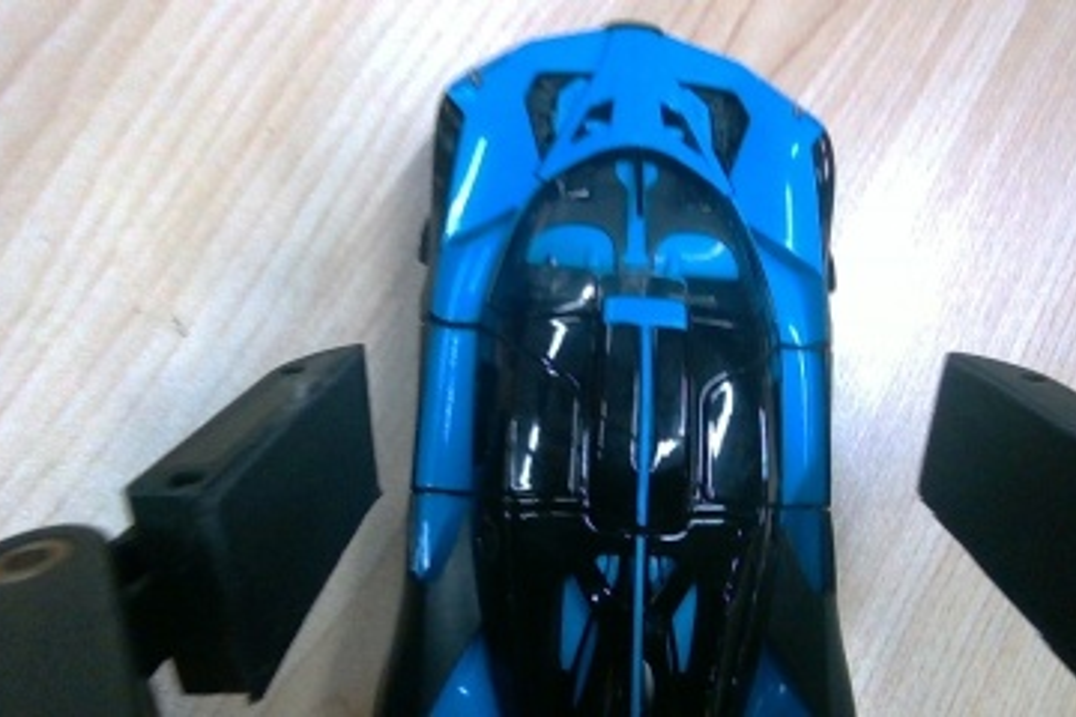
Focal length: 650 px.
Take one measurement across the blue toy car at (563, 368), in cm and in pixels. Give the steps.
Actual size ~ 6.2 cm
Edges: (422, 368), (826, 368)
Size in pixels = 826 - 422 = 404 px
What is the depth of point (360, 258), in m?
0.124
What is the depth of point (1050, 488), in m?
0.071
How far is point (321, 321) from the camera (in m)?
0.121
